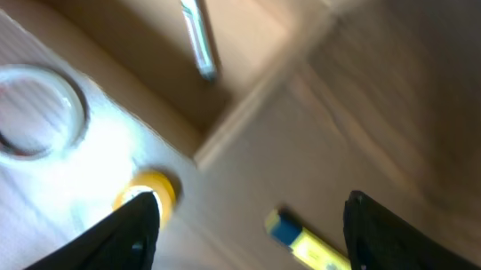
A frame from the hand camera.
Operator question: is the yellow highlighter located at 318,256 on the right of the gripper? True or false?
true
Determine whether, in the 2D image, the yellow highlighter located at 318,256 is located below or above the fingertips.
In the 2D image, the yellow highlighter located at 318,256 is below the fingertips.
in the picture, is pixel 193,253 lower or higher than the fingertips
In the picture, pixel 193,253 appears lower than the fingertips.
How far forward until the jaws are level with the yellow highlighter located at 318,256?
5.3 in more.
